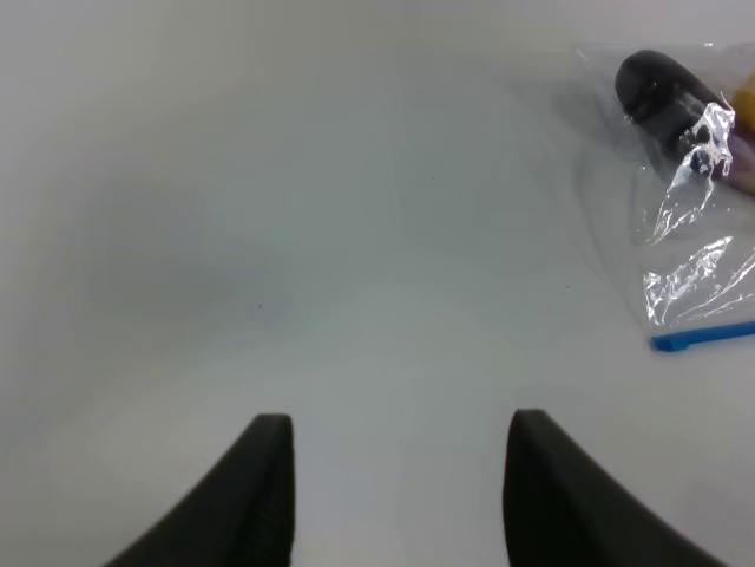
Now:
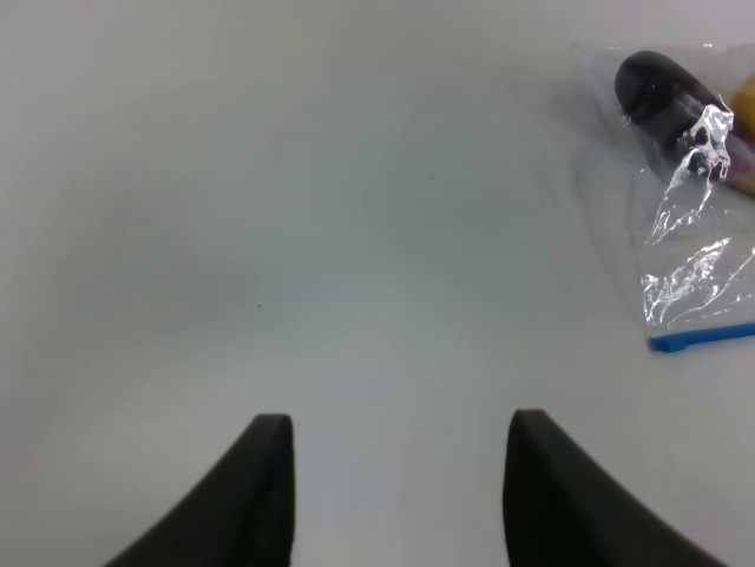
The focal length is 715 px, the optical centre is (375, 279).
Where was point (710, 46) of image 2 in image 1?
[711, 45]
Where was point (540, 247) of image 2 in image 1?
[541, 246]
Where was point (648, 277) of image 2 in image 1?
[650, 275]
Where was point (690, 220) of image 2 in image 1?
[692, 218]
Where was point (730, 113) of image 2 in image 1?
[732, 112]
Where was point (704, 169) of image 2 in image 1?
[707, 167]
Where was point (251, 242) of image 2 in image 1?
[252, 243]
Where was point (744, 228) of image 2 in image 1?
[745, 227]
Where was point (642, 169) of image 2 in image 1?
[643, 167]
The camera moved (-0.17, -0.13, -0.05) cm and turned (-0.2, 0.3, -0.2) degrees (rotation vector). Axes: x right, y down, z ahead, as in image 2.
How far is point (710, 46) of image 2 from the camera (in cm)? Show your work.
Same point in image 1: (711, 45)
Lens distortion: small
Corrected for the turn = (711, 45) rotated by (0.2, -0.3, 0.2) degrees = (708, 44)
Disparity in x = 708 - 710 = -2 px, too small to triangulate
Depth by eye ~ 62.2 cm
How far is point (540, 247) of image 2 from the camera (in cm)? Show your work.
Same point in image 1: (541, 246)
Lens distortion: small
Corrected for the turn = (541, 246) rotated by (0.2, -0.3, 0.2) degrees = (537, 244)
Disparity in x = 537 - 540 = -3 px, too small to triangulate
Depth by eye ~ 48.8 cm
